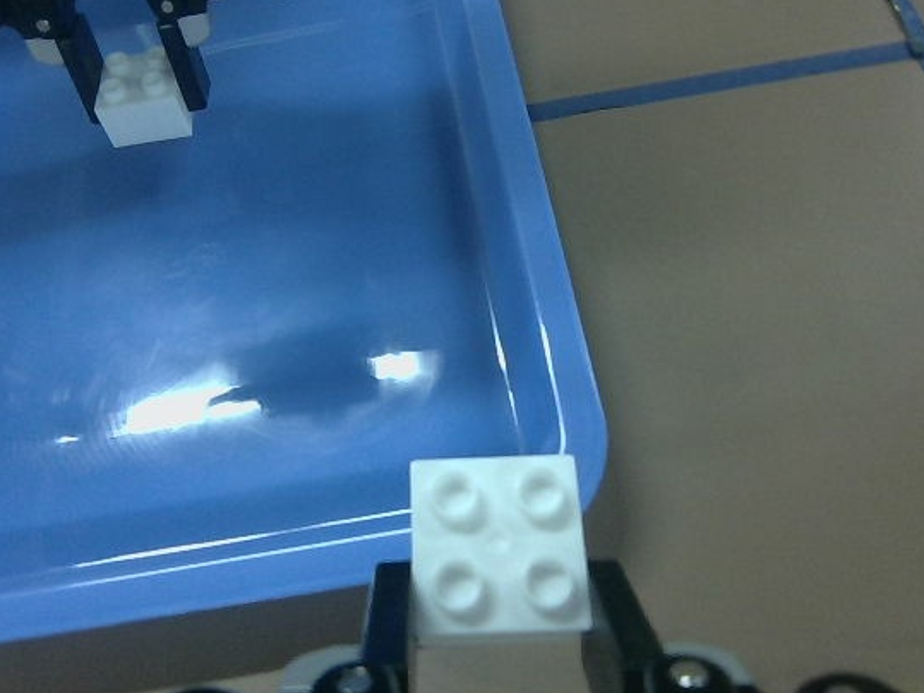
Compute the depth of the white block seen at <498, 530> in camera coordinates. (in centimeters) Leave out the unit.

14.4

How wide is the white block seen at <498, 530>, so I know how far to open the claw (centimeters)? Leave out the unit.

3.0

